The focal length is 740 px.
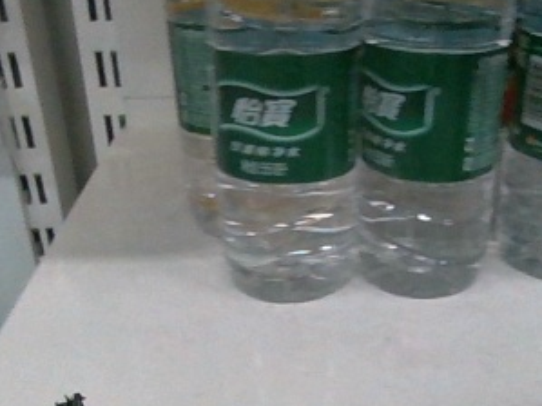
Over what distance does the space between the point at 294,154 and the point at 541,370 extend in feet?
0.44

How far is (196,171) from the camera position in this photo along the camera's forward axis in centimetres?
39.3

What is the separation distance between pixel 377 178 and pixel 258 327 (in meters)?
0.08

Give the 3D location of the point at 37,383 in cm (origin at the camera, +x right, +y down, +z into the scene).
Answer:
(-9.4, 7.4, 29.5)

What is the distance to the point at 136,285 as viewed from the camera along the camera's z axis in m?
0.36

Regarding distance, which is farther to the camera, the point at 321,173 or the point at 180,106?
the point at 180,106

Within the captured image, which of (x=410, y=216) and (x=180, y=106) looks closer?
(x=410, y=216)

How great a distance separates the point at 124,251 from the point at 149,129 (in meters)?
0.20

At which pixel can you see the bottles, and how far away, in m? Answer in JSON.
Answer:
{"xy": [289, 87], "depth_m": 0.293}

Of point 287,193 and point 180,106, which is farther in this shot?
point 180,106

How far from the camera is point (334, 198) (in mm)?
320

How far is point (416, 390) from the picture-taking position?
276 millimetres

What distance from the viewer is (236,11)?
0.29m

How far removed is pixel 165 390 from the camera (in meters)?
0.28

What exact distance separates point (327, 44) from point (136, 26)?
0.30 m

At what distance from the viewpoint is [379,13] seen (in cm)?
29.3

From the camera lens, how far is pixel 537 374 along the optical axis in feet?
0.92

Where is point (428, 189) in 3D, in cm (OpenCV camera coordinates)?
(6.8, -0.5, 31.1)
